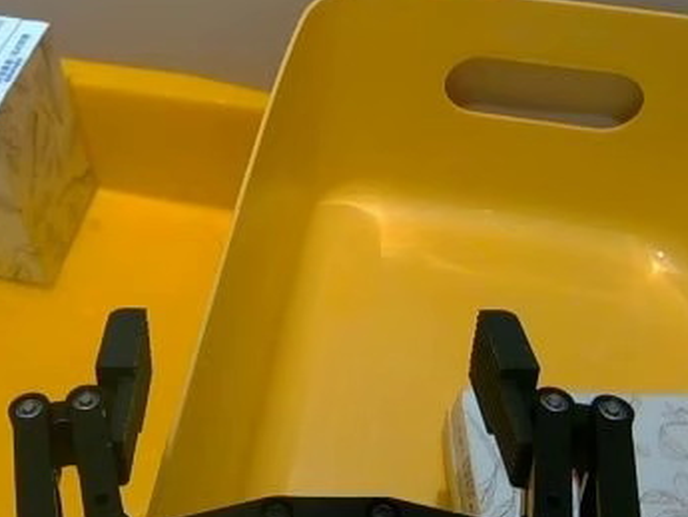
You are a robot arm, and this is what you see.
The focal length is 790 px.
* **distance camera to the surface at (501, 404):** 157 mm
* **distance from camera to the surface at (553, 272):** 370 mm
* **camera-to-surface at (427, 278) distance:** 364 mm
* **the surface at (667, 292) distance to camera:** 370 mm
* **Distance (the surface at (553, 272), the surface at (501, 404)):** 224 mm
